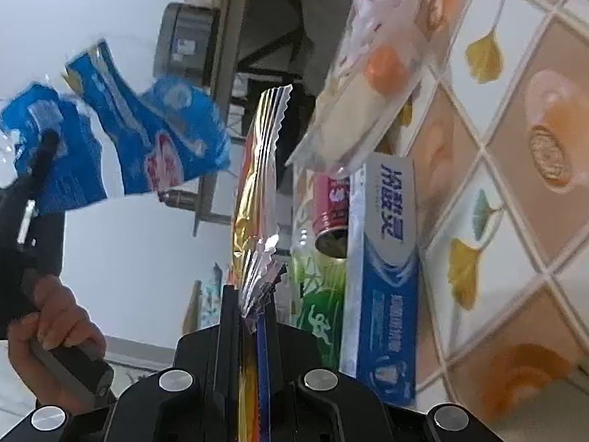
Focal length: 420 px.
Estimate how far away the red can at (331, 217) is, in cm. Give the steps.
Real size ≈ 7.4 cm
Opposite edges: (331, 178), (331, 256)
Apparent size = 256 − 178 = 78 px
Distance from the camera = focal length × real size ÷ apparent size = 420 × 7.4 ÷ 78 = 39.8 cm
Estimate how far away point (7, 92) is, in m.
2.804
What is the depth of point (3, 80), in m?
2.705
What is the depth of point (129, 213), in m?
2.358
